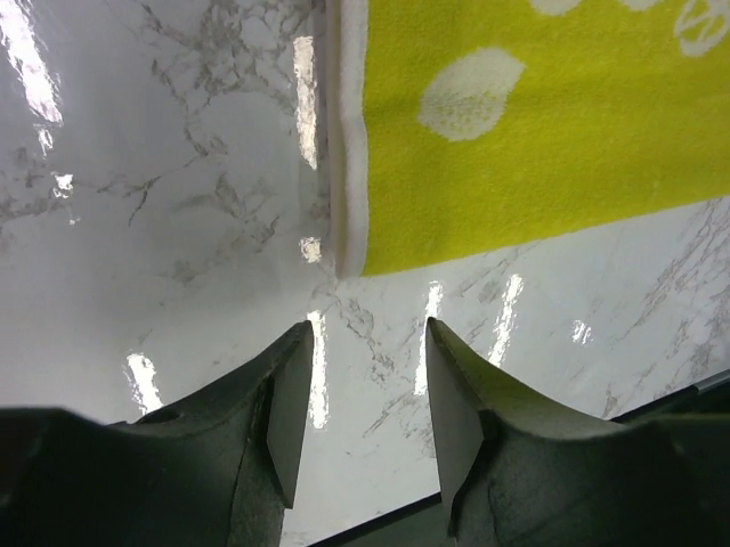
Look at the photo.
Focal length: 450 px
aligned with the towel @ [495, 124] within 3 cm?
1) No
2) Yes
1
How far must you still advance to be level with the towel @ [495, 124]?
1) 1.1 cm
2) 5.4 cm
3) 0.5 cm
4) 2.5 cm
2
